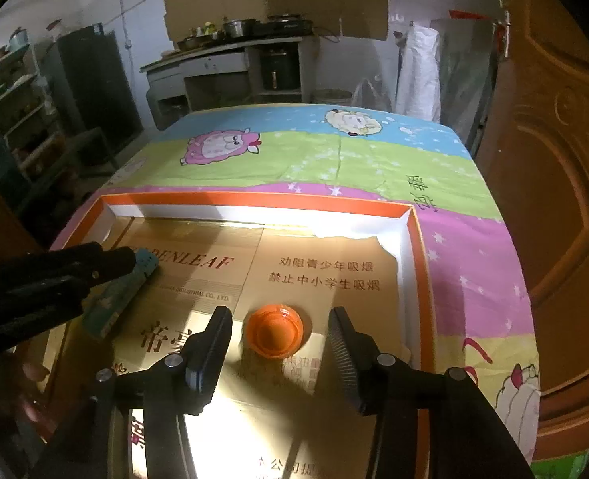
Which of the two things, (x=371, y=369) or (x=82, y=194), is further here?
(x=82, y=194)

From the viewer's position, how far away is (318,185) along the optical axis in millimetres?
225

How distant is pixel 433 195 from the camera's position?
0.22 m

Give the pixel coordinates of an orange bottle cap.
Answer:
(275, 330)

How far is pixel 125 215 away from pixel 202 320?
16.7cm

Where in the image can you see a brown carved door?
[559, 174]

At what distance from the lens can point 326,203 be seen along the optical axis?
6.88 inches

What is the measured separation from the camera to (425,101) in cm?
92.7

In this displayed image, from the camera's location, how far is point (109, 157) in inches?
46.44

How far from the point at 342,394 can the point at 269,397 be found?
1.56 inches

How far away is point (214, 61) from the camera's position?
118.8 centimetres

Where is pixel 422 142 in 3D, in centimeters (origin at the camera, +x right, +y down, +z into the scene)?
(18.5, -13.9, 30.3)

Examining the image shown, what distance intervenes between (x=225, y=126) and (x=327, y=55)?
1579mm

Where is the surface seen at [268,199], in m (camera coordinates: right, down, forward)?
(-0.019, -0.030, 0.181)

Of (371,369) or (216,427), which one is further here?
(216,427)

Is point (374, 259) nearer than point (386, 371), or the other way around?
point (386, 371)

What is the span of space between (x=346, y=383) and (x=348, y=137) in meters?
0.30

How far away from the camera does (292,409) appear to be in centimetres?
10.9

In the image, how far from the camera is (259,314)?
13.2cm
